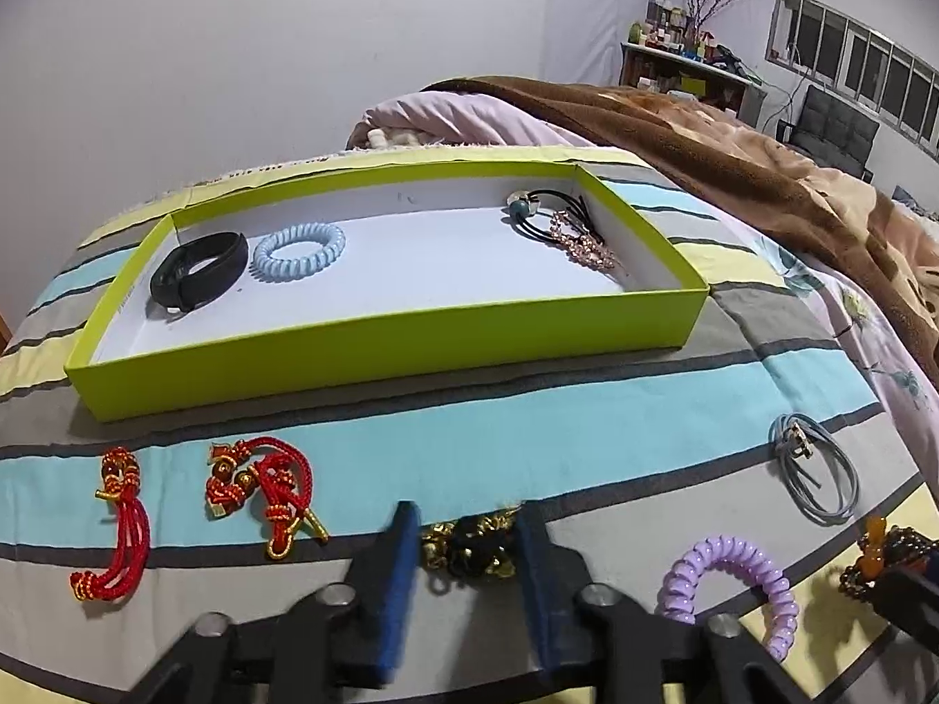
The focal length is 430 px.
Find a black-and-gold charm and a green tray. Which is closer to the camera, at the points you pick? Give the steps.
Black-and-gold charm: at (471, 543), depth ≈ 11.4 cm
Green tray: at (402, 350), depth ≈ 14.8 cm
Compare the depths: 11.4 < 14.8
Answer: black-and-gold charm
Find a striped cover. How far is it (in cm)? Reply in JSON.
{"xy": [541, 440], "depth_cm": 14.6}
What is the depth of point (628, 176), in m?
0.321
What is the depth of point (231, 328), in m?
0.178
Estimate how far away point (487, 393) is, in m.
0.158
